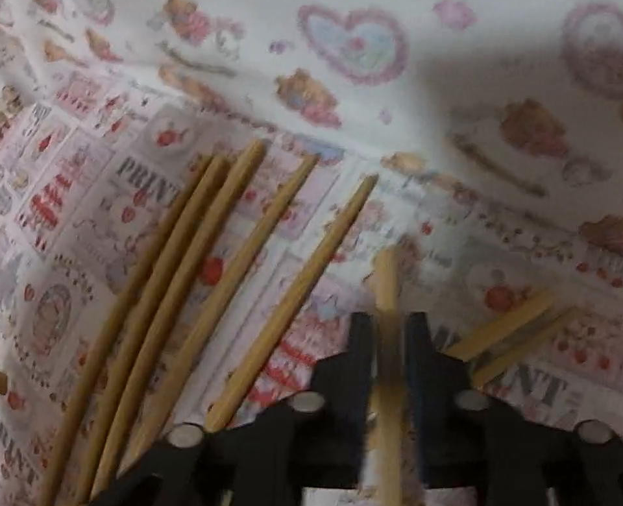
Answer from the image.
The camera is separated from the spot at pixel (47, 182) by 0.203 m.
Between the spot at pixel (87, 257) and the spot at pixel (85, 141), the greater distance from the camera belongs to the spot at pixel (85, 141).
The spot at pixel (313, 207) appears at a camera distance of 0.159 m.
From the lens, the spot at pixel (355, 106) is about 0.132 m away.
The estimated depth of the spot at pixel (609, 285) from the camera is 0.121 m.
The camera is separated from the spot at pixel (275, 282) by 0.151 m.
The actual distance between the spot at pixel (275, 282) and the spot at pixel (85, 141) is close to 0.157 m.
